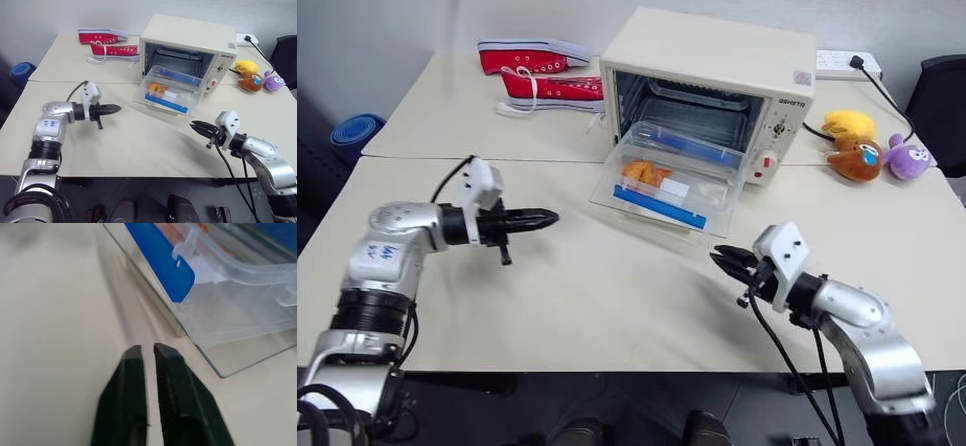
(1) Determine the distance from the point at x=128, y=279 to the point at x=102, y=299. Report lengths in centimeters. A rough figure will do.
Solution: approximately 5 centimeters
(2) Between the point at x=177, y=293 and the point at x=102, y=299, which is nearer the lens?
Solution: the point at x=177, y=293
(3) What is the depth value of the point at x=159, y=345, in centimeters? A rough figure will do.
Solution: approximately 9 centimeters
(4) Using depth, how far is the point at x=125, y=290 from the point at x=159, y=345, in centimeters? A rough figure will do.
Solution: approximately 17 centimeters
